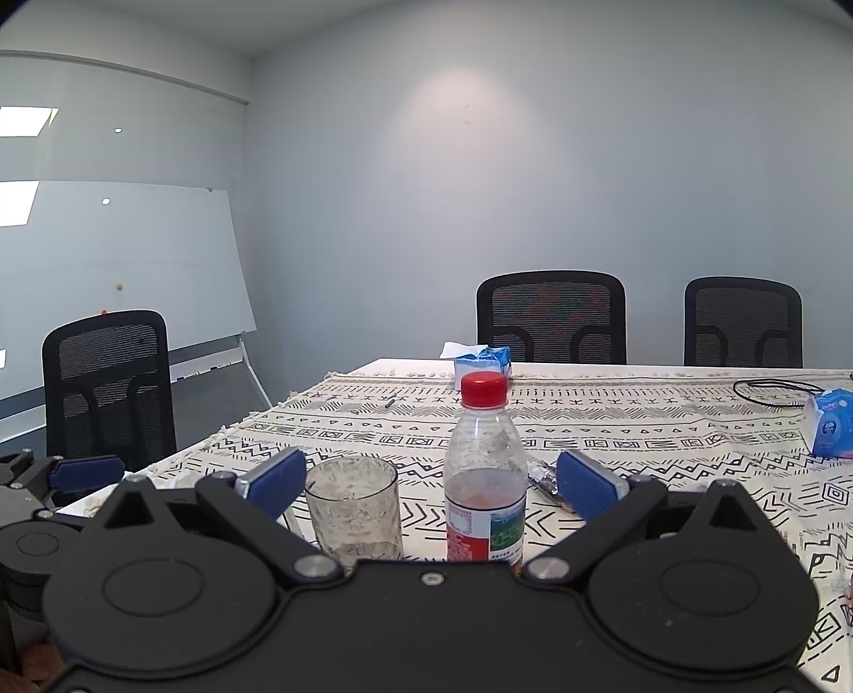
**Question:** Depth check: which is nearer the camera, the whiteboard or the red cap?
**Answer:** red cap

**Question:** what depth is the blue tissue box near (490, 359) at
In inches, please. Digits only.
**Answer:** 31.9

**Question:** Determine the physical width of the red cap. In inches, please. Digits only.
**Answer:** 1.2

